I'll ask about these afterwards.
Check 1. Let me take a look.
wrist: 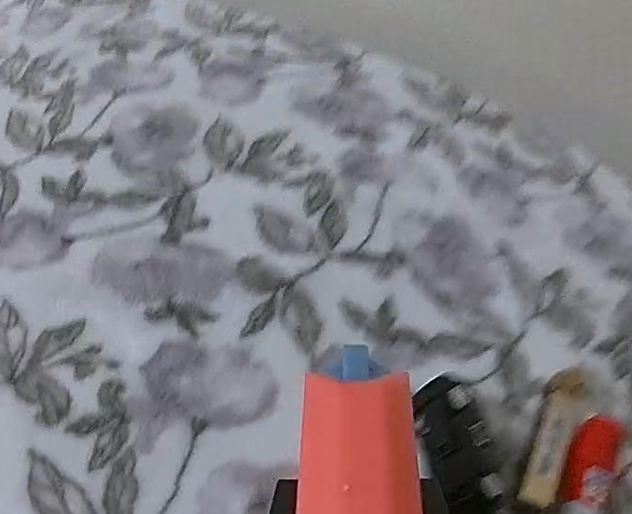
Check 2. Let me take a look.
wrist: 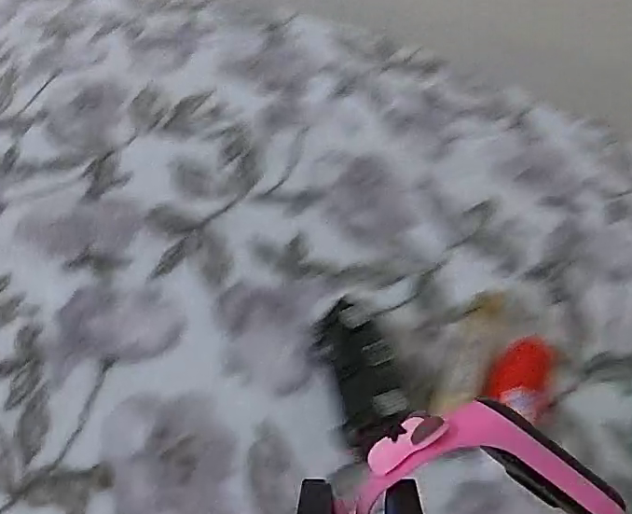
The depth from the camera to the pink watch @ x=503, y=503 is 9.2 inches.
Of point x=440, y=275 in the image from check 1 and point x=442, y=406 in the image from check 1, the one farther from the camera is point x=440, y=275 in the image from check 1.
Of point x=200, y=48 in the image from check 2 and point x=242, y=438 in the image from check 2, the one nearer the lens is point x=242, y=438 in the image from check 2.
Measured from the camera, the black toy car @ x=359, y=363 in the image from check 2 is 9.6 inches away.
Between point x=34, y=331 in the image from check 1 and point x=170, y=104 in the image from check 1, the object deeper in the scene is point x=170, y=104 in the image from check 1.
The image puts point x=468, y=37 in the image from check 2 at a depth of 18.3 inches.
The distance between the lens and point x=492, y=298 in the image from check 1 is 12.7 inches.
